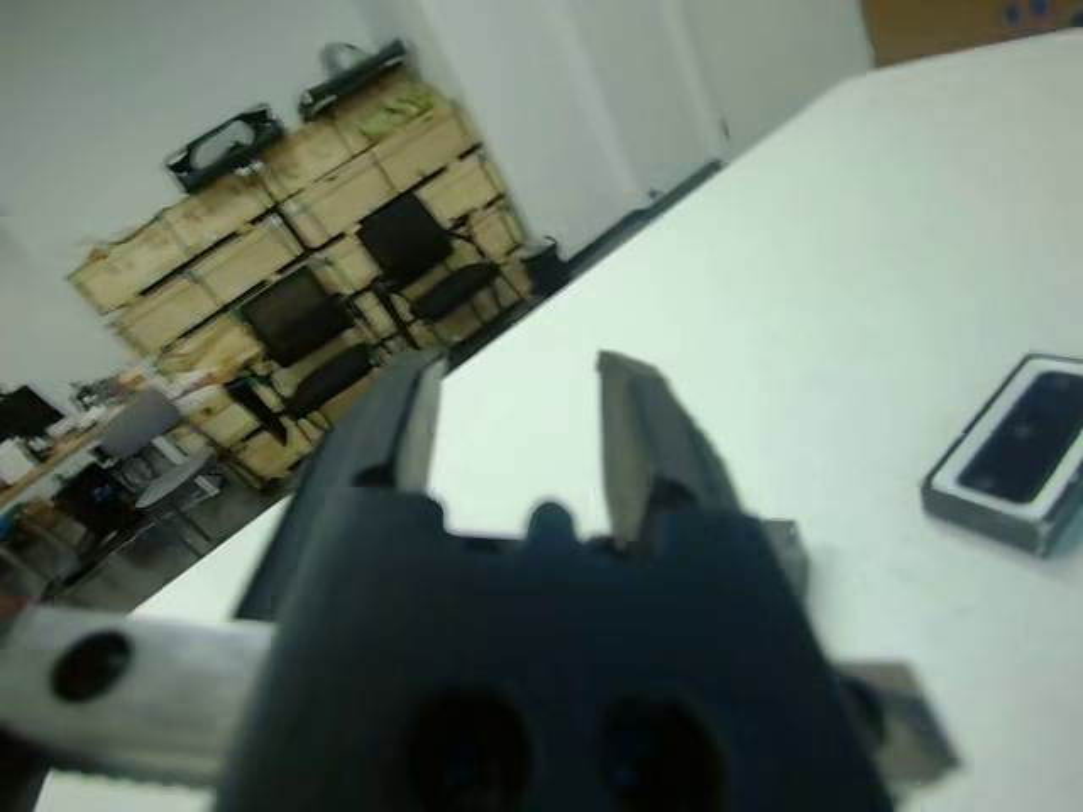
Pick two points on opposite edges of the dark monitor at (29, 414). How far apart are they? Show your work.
Physical size ~ 26.8 cm
Endpoints: (25, 386), (32, 434)
Apparent size = sqrt((32 - 25)**2 + (434 - 386)**2) = 49 px
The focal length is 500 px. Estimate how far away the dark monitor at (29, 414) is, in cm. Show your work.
Distance = focal length * physical size / apparent size = 500 * 26.8 / 49 = 273.5 cm
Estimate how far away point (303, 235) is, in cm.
313.3
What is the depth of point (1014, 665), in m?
0.19
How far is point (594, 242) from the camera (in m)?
3.59
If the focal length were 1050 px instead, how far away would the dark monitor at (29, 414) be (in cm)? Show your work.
Distance = focal length * physical size / apparent size = 1050 * 26.8 / 49 = 574.3 cm
